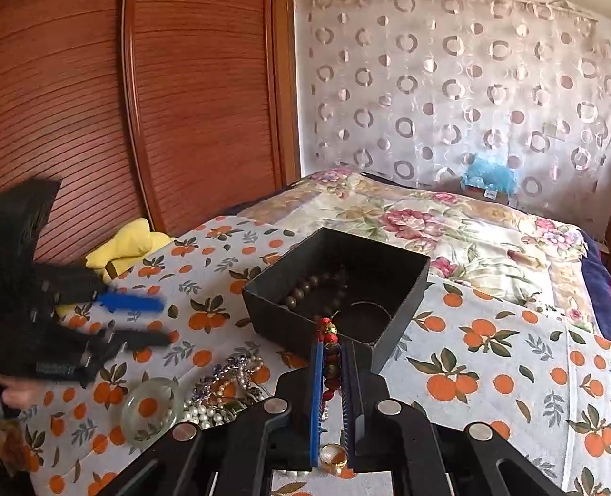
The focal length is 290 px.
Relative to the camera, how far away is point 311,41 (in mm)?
1874

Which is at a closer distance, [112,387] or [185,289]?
[112,387]

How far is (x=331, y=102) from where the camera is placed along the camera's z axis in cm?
205.8

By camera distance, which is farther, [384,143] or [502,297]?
[384,143]

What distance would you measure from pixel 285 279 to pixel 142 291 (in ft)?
0.712

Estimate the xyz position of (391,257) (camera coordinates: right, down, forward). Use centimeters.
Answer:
(8.5, 0.9, 28.3)

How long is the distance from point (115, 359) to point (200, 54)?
106.5cm

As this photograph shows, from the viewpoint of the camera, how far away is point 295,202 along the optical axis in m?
1.192

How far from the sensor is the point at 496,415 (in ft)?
0.544

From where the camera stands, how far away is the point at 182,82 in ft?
2.831

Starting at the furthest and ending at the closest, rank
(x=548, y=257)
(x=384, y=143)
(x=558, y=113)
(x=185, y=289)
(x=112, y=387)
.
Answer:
(x=384, y=143) → (x=558, y=113) → (x=548, y=257) → (x=185, y=289) → (x=112, y=387)

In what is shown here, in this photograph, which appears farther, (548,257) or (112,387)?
(548,257)

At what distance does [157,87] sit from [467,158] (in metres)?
1.835

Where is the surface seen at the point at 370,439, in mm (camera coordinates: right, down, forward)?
(16, 50, 63)

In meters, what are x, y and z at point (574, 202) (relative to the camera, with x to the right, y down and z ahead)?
(1.741, -0.367, 1.302)

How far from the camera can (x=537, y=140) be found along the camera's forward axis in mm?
1349

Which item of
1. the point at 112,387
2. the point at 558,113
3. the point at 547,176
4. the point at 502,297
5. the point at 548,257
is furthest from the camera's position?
the point at 547,176

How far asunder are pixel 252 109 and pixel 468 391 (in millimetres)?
1298

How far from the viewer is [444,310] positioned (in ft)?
0.900

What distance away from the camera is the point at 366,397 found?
0.258ft

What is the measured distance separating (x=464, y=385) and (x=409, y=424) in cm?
18.3

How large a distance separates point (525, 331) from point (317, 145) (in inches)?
89.25

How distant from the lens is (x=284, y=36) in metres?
1.796
